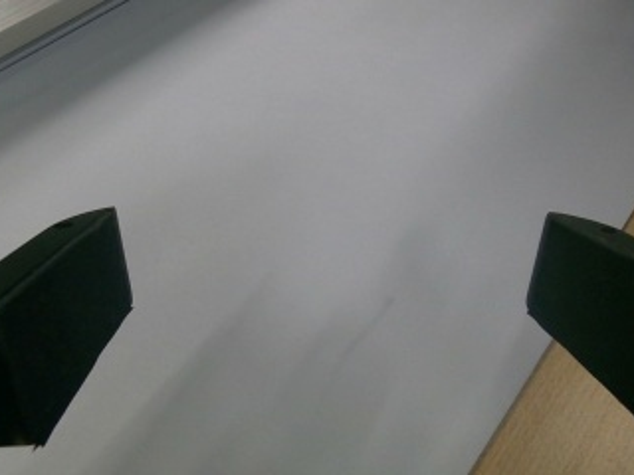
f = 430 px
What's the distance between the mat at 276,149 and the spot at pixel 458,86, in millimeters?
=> Close to 89 mm.
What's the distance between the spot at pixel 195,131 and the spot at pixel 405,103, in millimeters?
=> Close to 89 mm.
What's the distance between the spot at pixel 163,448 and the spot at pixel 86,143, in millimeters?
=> Close to 119 mm.
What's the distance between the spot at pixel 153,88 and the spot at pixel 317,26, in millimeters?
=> Close to 85 mm.
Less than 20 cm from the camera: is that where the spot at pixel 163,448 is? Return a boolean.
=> True
